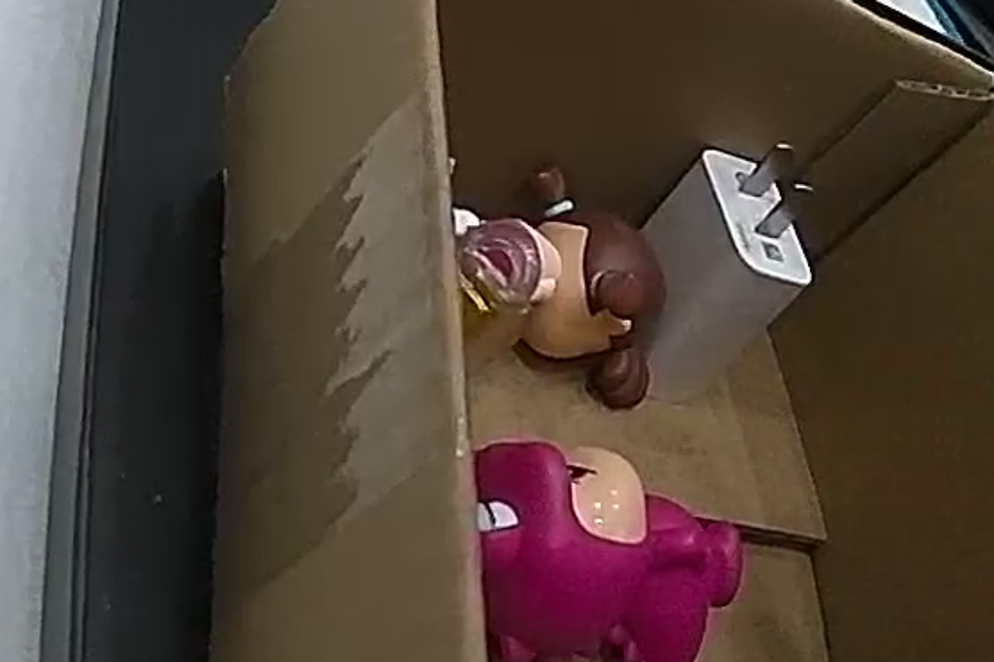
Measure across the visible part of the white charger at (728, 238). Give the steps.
Physical size ≈ 4.8 cm
Edges: (728, 152), (728, 367)
Apparent size = 367 - 152 = 215 px
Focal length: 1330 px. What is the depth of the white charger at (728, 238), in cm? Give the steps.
Depth = focal length × physical size / apparent size = 1330 × 4.8 / 215 = 29.7 cm
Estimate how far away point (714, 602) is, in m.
0.257
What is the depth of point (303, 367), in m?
0.186
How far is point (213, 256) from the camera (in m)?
0.277
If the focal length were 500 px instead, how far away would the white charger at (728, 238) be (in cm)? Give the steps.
Depth = focal length × physical size / apparent size = 500 × 4.8 / 215 = 11.2 cm
